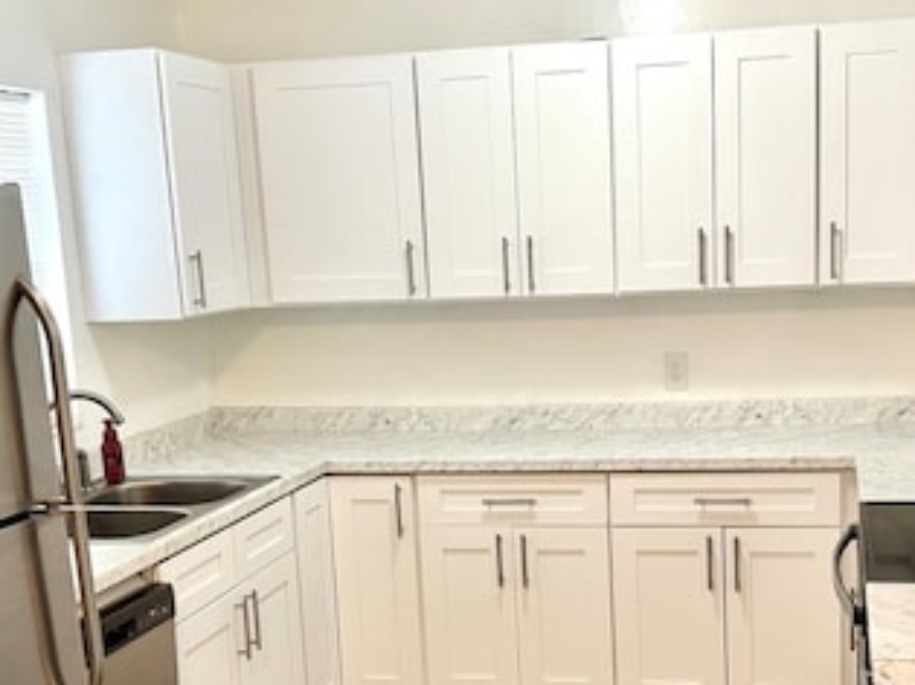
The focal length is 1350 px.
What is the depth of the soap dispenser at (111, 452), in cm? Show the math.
Opposite edges: (108, 418), (115, 486)
Actual size ≈ 19.6 cm
Apparent size = √((115 − 108)² + (486 − 418)²) = 68 px
Distance from the camera = focal length × actual size / apparent size = 1350 × 19.6 / 68 = 389.1 cm
